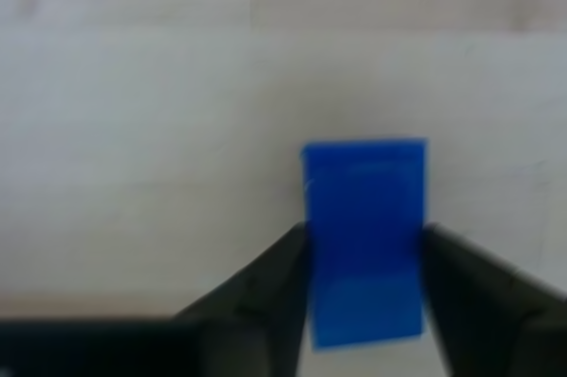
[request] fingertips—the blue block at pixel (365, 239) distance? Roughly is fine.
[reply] 4 mm
